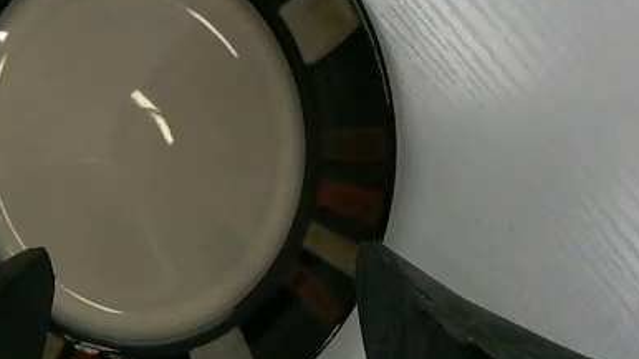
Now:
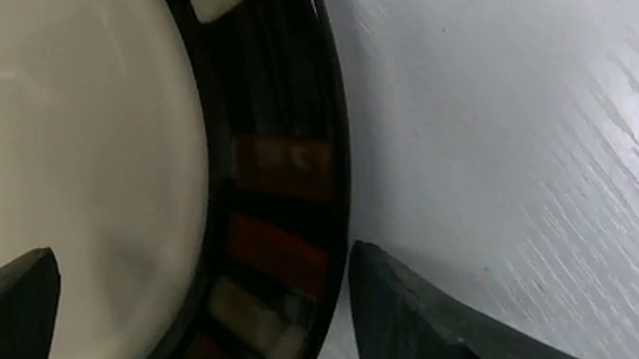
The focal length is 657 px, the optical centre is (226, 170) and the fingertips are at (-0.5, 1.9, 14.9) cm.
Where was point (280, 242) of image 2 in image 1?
[351, 195]
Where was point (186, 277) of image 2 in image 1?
[284, 229]
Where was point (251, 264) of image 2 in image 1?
[334, 209]
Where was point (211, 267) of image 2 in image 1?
[306, 218]
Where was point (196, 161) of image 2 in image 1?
[296, 155]
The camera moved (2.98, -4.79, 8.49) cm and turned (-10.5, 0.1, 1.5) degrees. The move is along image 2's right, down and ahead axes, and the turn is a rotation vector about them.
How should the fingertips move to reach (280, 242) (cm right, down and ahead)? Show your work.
Same point in image 1: (351, 195)
Lens distortion: small
Corrected for the turn = (351, 195) rotated by (10.5, -0.1, -1.5) degrees = (350, 71)
Disparity in y = 71 − 242 = -171 px
Pixels from centre = 71 − 170 = -99 px
Depth = (focal length × move down − pixels from centre × move ahead) ÷ disparity = (657 × (-4.79) − (-99) × 8.49) ÷ (-171) = (-3147.03 − (-840.51)) ÷ (-171) = -2306.52 ÷ (-171) = 13.5 cm
Right of the camera = (x − centre x) × depth ÷ focal length = (280 − 226) × 13.5 ÷ 657 = 1.1 cm
Down from the camera = (y − centre y) × depth ÷ focal length = (242 − 170) × 13.5 ÷ 657 = 1.5 cm
Offset = (right, down, depth) − fingertips = (1.1, 1.5, 13.5) − (-0.5, 1.9, 14.9) = (1.6, -0.4, -1.4) cm
Between the fingers? maybe
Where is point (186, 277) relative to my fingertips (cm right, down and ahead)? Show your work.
Same point in image 1: (284, 229)
Lens distortion: small
Corrected for the turn = (284, 229) rotated by (10.5, -0.1, -1.5) degrees = (283, 107)
Disparity in y = 107 − 277 = -170 px
Pixels from centre = 107 − 170 = -63 px
Depth = (focal length × move down − pixels from centre × move ahead) ÷ disparity = (657 × (-4.79) − (-63) × 8.49) ÷ (-170) = (-3147.03 − (-534.87)) ÷ (-170) = -2612.16 ÷ (-170) = 15.4 cm
Right of the camera = (x − centre x) × depth ÷ focal length = (186 − 226) × 15.4 ÷ 657 = -0.9 cm
Down from the camera = (y − centre y) × depth ÷ focal length = (277 − 170) × 15.4 ÷ 657 = 2.5 cm
Offset = (right, down, depth) − fingertips = (-0.9, 2.5, 15.4) − (-0.5, 1.9, 14.9) = (-0.4, 0.6, 0.5) cm
Between the fingers? yes
